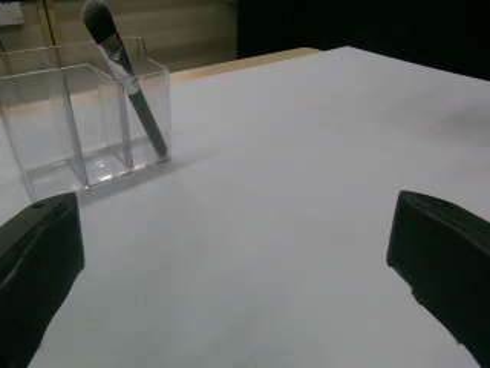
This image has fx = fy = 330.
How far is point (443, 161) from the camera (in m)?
0.32
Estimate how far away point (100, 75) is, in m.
0.23
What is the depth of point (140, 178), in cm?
29.2
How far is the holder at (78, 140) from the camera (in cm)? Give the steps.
Real span ≈ 12.5 cm
Opposite edges: (6, 129), (169, 87)
Span in the image = √((169 - 6)² + (129 - 87)²) = 168 px
Distance from the camera = focal length × real span / span in the image = 330 × 12.5 / 168 = 24.6 cm
